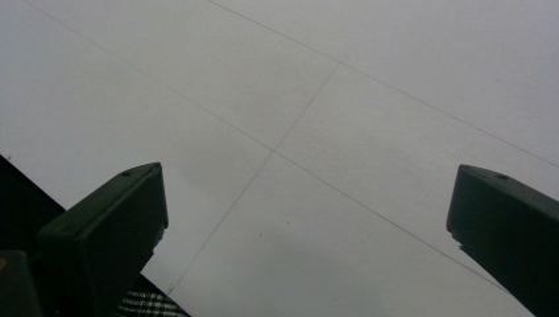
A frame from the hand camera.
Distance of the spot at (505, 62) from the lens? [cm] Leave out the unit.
22.4
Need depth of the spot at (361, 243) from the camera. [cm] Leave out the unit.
17.4
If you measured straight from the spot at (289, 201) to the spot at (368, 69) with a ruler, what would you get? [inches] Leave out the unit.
4.8
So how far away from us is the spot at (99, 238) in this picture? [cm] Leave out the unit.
6.0
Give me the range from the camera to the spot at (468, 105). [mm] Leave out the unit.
210
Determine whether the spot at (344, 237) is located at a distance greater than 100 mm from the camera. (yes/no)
Yes.
